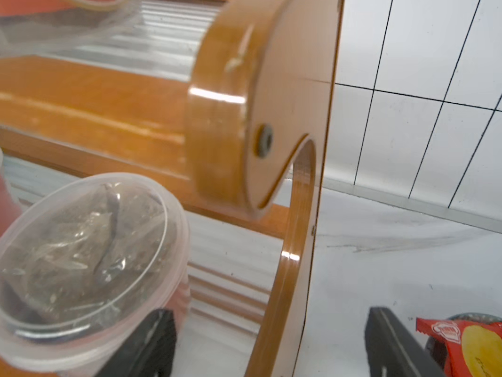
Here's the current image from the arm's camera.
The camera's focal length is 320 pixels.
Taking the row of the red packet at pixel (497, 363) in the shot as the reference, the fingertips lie above it.
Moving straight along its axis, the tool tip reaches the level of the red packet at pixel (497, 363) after 8.1 centimeters.
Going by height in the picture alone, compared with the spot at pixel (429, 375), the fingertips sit higher.
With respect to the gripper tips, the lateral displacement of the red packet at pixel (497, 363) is 16.7 centimeters to the right.
